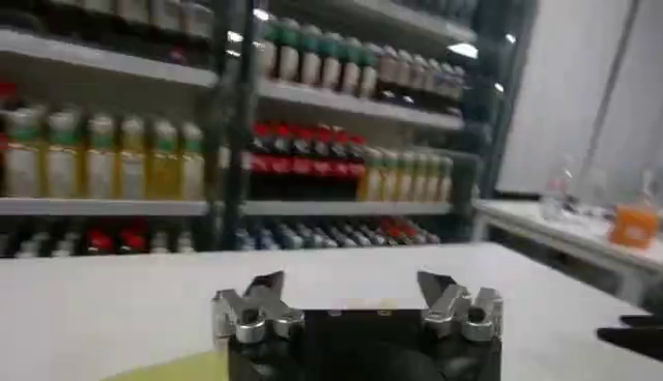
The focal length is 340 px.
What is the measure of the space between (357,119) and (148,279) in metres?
1.246

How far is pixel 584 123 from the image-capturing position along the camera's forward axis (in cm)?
275.4

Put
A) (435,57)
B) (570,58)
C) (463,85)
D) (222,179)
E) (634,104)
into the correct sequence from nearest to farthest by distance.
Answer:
(222,179)
(463,85)
(435,57)
(570,58)
(634,104)

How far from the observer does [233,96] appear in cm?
86.1

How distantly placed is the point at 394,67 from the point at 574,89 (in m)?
2.167

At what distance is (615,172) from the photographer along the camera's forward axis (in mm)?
3041

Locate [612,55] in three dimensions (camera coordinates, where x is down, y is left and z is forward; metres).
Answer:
(-1.103, -2.212, 2.680)

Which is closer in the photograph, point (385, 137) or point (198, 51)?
point (198, 51)

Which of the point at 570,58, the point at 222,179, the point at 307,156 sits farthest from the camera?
the point at 570,58

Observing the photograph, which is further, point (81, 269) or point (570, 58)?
point (570, 58)

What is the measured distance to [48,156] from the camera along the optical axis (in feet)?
2.619

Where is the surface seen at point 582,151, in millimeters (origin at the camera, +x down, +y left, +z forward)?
(-362, -2090, 2832)

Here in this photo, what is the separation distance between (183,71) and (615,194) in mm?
3755

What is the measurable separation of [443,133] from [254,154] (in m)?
0.898

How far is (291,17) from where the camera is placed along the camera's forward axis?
126.2cm

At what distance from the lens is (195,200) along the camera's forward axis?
96.5 cm

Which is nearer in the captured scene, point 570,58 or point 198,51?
point 198,51

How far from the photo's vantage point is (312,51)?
3.562 ft

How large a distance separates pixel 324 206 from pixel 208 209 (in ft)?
1.226

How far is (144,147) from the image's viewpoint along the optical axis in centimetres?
91.2

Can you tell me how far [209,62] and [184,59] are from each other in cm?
6.5

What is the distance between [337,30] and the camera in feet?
4.474

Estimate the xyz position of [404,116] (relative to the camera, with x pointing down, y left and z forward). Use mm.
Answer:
(-290, -265, 1262)
